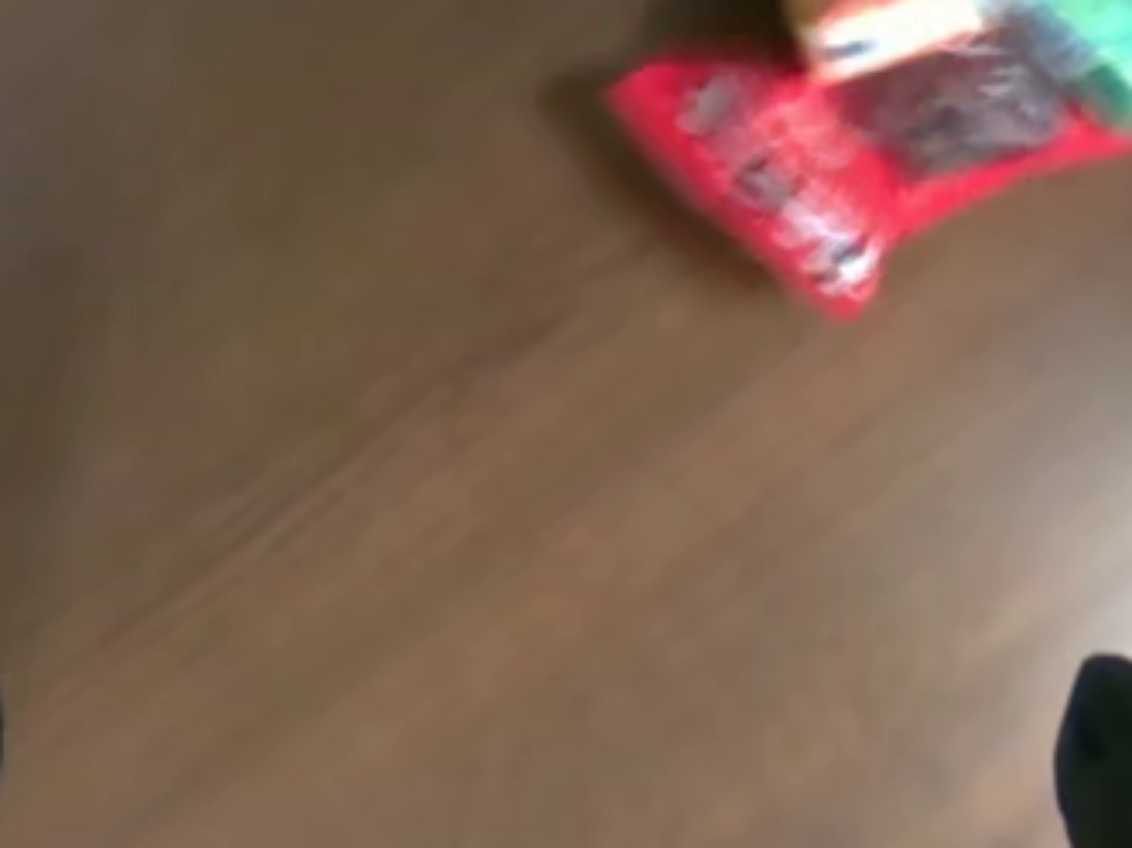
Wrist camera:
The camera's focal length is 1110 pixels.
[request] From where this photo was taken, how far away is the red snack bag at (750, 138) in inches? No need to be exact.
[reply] 15 inches.
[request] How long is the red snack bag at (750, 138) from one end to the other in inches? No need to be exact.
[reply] 4 inches.
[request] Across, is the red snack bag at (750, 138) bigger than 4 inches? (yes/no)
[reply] No.
